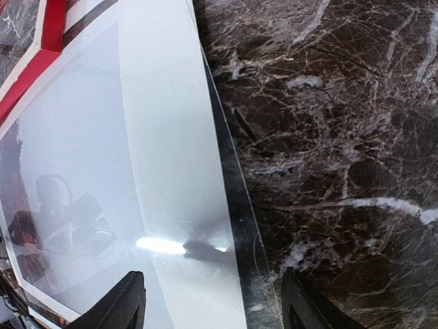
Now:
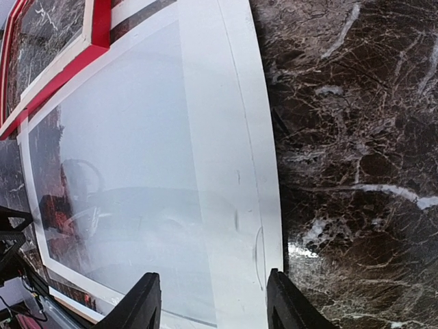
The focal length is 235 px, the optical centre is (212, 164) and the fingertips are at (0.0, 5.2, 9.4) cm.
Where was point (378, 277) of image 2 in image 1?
[373, 305]
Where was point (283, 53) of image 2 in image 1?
[246, 41]
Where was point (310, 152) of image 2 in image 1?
[284, 162]
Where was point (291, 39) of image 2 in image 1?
[255, 23]
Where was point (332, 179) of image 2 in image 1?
[313, 194]
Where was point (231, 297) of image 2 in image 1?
out of view
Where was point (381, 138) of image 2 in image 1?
[374, 139]
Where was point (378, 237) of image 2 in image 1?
[372, 261]
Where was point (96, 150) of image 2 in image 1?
[51, 166]
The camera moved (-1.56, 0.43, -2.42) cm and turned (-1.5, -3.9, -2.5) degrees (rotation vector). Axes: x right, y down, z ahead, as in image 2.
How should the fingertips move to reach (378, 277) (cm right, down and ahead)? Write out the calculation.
Match in image 1: (373, 305)
Lens distortion: too large to triangulate
Estimated depth ≈ 10.2 cm
Right of the camera ≈ 9.6 cm
Down from the camera ≈ 6.5 cm
Offset = (right, down, depth) - fingertips = (9.6, 6.5, 10.2) - (0.0, 5.2, 9.4) = (9.6, 1.3, 0.8) cm
Between the fingers? no
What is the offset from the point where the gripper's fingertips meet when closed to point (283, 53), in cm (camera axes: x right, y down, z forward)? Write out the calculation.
Match in image 1: (246, 41)
Lens distortion: significant, but it mostly cancels in the depth
Corrected for the turn = (246, 41) rotated by (1.5, 3.9, 2.5) degrees = (269, 33)
Shift in y = 33 - 53 = -20 px
Pixels from centre = 33 - 164 = -131 px
Depth = (focal length * move down - pixels from centre * move ahead) / shift = (235 * 0.43 - (-131) * (-2.42)) / (-20) = (101.05 - 317.02) / (-20) = -215.97 / (-20) = 10.8 cm
Right of the camera ≈ 3.7 cm
Down from the camera ≈ -5.7 cm
Offset = (right, down, depth) - fingertips = (3.7, -5.7, 10.8) - (0.0, 5.2, 9.4) = (3.7, -10.9, 1.4) cm
Between the fingers? no
